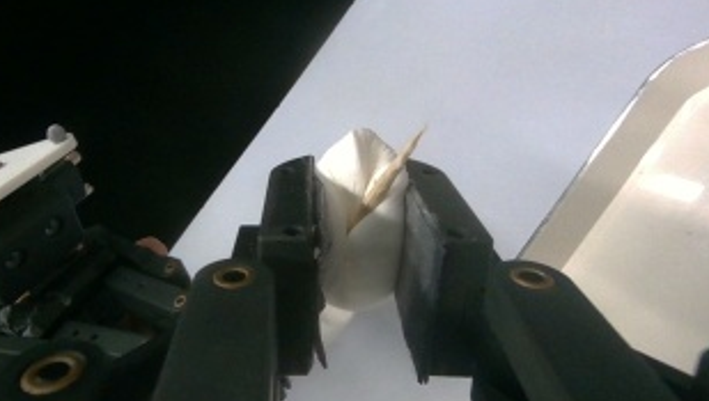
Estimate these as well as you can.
i need the depth for point (664, 246) -> 7.7 inches.
distance from camera to point (340, 250)? -> 4.0 inches.
Compared with point (69, 108), is point (583, 35) farther from the camera? True or false? -> False.
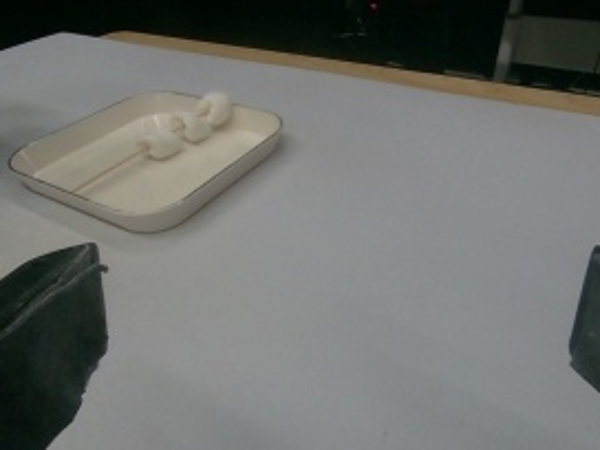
i need the depth for point (111, 226) -> 11.0 inches.
distance from camera to point (411, 345)? -> 7.9 inches.
Compared with point (598, 133), is point (31, 276) farther from the camera? True or false? -> False.
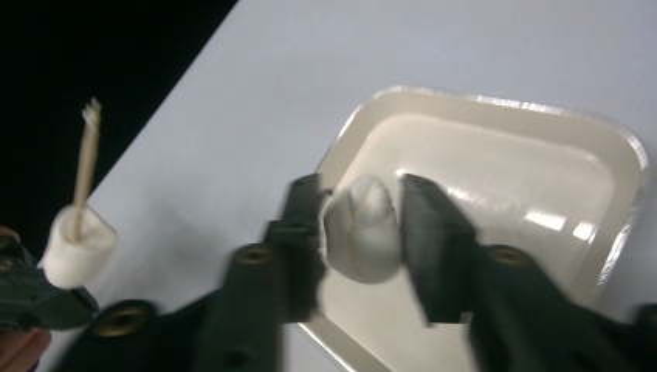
i need the depth for point (408, 93) -> 8.2 inches.
distance from camera to point (453, 208)? -> 3.3 inches.
Compared with point (264, 53), is point (426, 75) farther from the camera? True or false? -> False.
